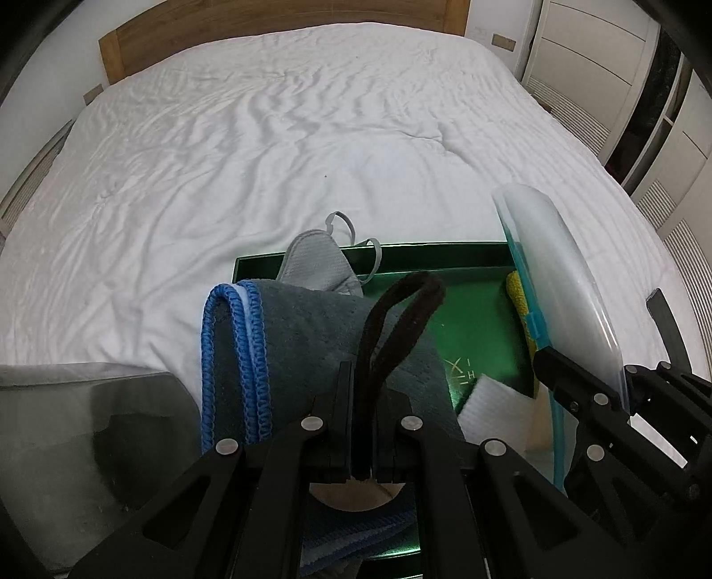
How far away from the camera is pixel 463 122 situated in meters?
0.328

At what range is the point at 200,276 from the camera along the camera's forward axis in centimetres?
19.3

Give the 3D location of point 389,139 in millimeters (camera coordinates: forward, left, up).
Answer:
(290, -40, 197)

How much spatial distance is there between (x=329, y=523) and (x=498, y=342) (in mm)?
157

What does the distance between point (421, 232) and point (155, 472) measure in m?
0.266

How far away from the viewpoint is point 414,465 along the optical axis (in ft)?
0.204

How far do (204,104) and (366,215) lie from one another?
46.6 centimetres

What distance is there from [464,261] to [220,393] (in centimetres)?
18.5

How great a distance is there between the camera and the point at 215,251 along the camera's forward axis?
205mm

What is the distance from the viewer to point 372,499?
8.7cm

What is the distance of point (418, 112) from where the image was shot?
1.087 ft

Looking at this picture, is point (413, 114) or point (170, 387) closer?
point (170, 387)

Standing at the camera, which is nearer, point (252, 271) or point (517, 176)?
point (252, 271)

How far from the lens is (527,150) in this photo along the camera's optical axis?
0.310 meters

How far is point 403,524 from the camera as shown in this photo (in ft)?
0.297

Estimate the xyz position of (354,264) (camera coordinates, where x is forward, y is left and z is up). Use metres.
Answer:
(0.192, 0.001, 0.027)

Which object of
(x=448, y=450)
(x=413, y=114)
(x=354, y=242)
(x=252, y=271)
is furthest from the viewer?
(x=413, y=114)

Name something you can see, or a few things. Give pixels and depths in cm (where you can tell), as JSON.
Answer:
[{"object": "white bed", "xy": [267, 147], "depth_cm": 28.0}, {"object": "dark hair band", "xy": [401, 312]}, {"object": "green tray", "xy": [481, 312], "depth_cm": 18.6}]
